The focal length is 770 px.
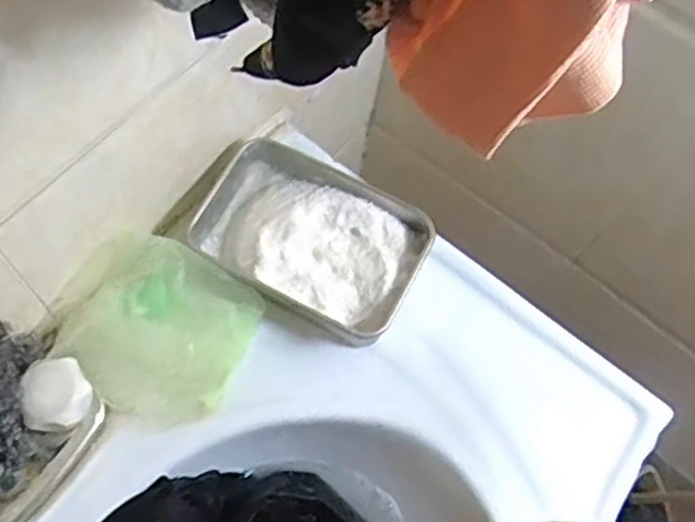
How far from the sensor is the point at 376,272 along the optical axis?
0.51 metres

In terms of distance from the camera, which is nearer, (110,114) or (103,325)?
(110,114)

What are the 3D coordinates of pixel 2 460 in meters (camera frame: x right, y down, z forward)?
(-0.189, 0.109, 0.419)

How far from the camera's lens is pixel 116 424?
0.49 metres

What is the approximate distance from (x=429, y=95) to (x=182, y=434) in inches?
14.18

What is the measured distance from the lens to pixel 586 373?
0.53m

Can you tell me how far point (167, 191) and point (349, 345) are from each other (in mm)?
162

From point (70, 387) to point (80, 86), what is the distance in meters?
0.18

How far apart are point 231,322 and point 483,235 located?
0.37 metres

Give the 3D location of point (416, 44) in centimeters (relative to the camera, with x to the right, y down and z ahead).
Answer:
(1.7, -5.3, 19.0)

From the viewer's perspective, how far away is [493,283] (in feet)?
1.77

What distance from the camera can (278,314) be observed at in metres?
0.51

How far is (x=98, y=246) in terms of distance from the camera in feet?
1.59

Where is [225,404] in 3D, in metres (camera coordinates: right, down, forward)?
(-0.079, 0.093, 0.501)

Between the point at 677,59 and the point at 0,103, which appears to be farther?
the point at 677,59

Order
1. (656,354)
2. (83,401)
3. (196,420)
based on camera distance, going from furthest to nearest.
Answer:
1. (656,354)
2. (196,420)
3. (83,401)

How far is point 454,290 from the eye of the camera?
0.55m

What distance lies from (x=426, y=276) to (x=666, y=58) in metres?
0.21

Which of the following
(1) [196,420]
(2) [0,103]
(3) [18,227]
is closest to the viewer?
(2) [0,103]

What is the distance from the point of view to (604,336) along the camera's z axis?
81.2cm

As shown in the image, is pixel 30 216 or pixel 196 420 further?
pixel 196 420

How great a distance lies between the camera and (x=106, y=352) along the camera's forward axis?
19.31 inches

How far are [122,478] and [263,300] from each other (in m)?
0.14
